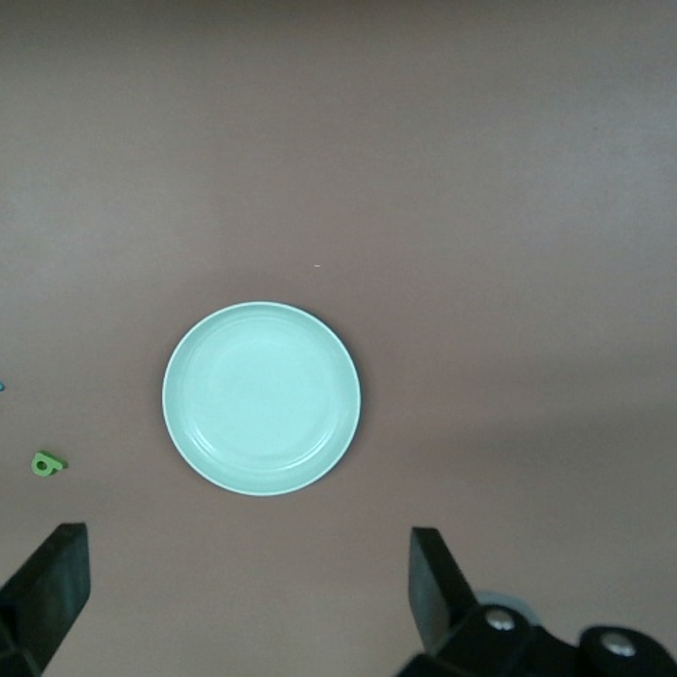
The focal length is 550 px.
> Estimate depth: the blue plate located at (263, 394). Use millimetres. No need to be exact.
568 millimeters
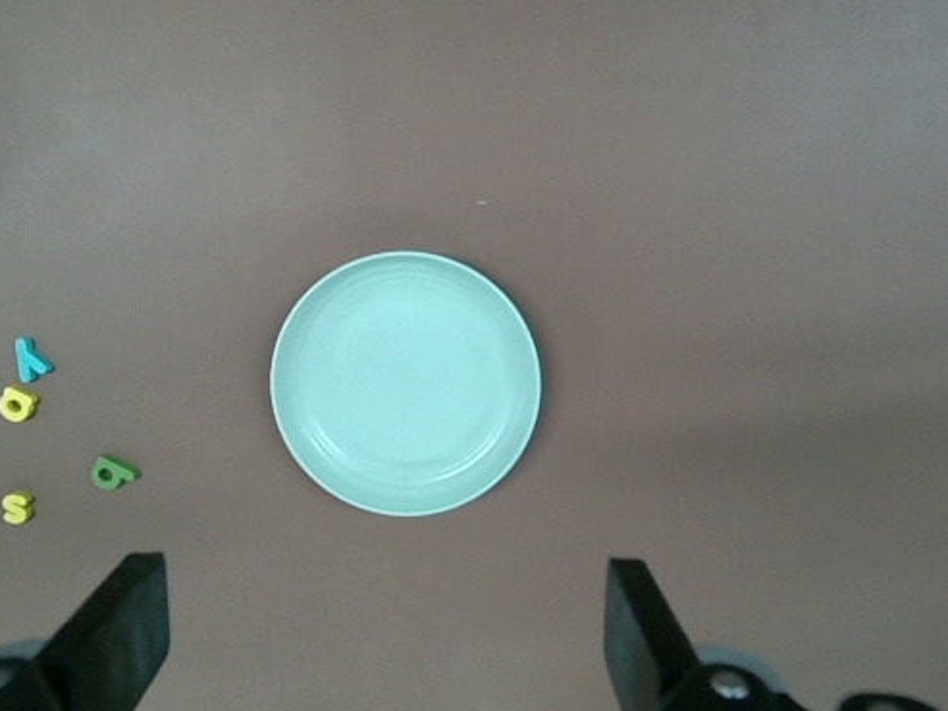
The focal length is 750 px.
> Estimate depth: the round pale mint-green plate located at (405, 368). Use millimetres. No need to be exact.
567 millimeters
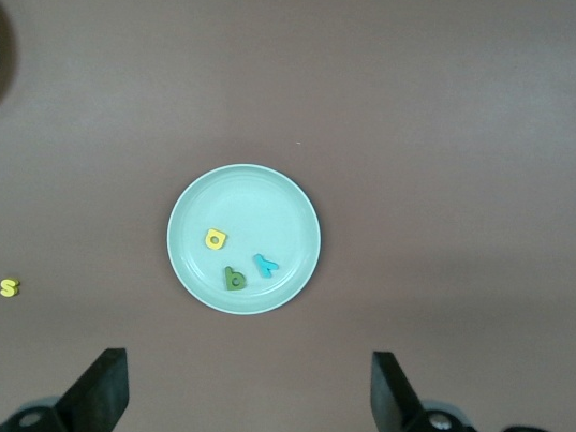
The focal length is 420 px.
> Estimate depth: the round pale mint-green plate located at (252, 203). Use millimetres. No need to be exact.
553 millimeters
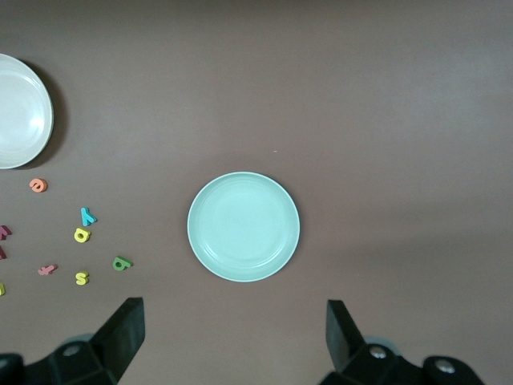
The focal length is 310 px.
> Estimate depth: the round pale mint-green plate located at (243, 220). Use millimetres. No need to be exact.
567 millimeters
